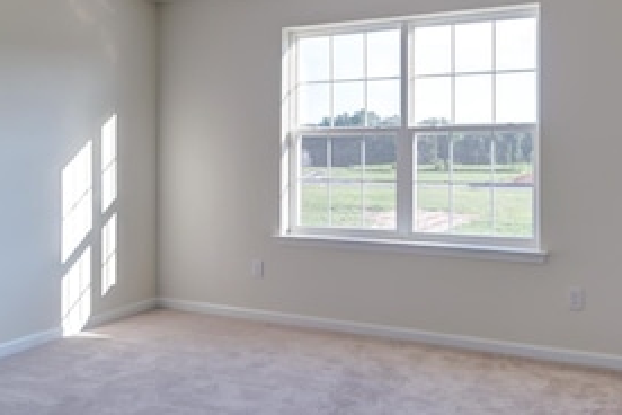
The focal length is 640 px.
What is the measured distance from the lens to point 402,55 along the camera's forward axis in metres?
4.34

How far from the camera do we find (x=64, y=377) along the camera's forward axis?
3.79 m

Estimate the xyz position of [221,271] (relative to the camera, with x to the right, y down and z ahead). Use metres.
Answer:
(-0.67, 0.47, 5.11)

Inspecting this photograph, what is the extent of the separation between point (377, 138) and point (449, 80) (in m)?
0.67

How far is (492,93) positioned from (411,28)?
0.74 m

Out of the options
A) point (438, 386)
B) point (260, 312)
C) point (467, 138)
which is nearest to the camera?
point (438, 386)

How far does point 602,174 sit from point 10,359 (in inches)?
146

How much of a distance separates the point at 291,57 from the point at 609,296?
2.73 m

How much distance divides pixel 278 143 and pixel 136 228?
1.32 metres

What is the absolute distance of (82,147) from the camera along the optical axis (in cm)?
462

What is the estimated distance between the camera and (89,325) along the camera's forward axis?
15.7 feet

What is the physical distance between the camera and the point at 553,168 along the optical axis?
3816 millimetres

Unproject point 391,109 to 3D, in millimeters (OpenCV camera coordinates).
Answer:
(574, -708, 4460)

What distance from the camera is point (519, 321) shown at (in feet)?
13.1

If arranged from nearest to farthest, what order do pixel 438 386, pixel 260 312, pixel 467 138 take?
pixel 438 386, pixel 467 138, pixel 260 312

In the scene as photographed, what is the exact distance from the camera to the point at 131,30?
4.92 metres

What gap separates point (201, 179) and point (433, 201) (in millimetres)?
1878

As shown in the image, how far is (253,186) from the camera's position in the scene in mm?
4920

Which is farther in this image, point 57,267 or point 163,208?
point 163,208

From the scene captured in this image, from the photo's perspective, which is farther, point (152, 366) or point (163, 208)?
point (163, 208)

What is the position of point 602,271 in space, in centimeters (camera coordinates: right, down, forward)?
(172, 36, 373)

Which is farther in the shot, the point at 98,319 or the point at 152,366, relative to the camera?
the point at 98,319

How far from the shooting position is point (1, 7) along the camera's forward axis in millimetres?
3961
